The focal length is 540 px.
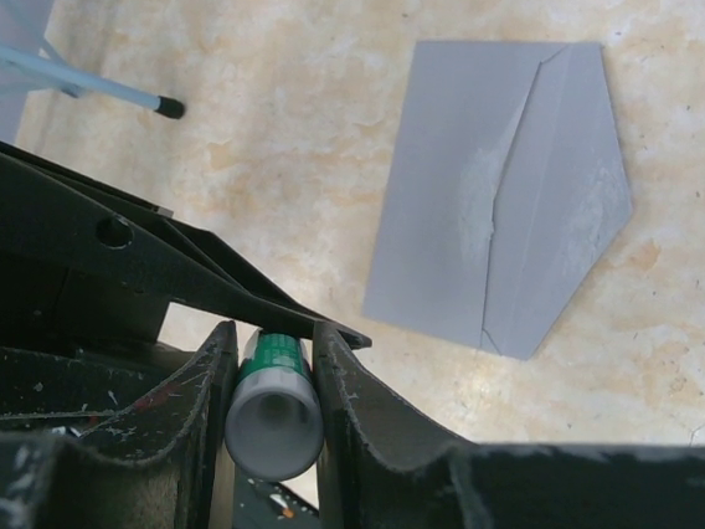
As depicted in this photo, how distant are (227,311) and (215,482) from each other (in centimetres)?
6.2

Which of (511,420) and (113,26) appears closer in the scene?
(511,420)

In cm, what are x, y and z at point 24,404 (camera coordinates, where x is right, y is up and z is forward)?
(-8.2, -3.5, 12.5)

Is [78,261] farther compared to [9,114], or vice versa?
[9,114]

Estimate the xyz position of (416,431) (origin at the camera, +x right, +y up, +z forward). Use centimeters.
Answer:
(0.9, -2.3, 7.7)

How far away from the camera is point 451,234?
0.408 meters

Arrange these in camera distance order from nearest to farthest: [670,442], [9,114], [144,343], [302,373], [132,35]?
[302,373], [144,343], [670,442], [132,35], [9,114]

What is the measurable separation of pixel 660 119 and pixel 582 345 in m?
0.152

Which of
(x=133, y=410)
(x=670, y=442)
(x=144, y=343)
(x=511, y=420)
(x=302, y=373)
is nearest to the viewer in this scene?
(x=133, y=410)

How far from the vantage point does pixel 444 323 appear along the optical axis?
1.339 ft

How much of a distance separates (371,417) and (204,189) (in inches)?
17.92

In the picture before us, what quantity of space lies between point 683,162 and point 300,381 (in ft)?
1.090

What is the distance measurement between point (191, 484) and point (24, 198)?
0.280 feet

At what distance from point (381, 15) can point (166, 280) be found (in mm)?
370

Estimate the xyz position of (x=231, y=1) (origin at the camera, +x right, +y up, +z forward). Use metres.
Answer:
(-0.116, 0.252, 0.499)

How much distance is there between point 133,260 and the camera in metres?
0.135

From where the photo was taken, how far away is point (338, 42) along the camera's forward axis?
17.83 inches

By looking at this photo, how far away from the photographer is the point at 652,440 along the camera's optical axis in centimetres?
35.6

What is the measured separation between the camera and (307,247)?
1.500 feet

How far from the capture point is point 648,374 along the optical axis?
14.08 inches

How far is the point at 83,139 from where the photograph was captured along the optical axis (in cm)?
57.6

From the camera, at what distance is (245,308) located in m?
0.148

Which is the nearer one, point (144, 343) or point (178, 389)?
point (178, 389)
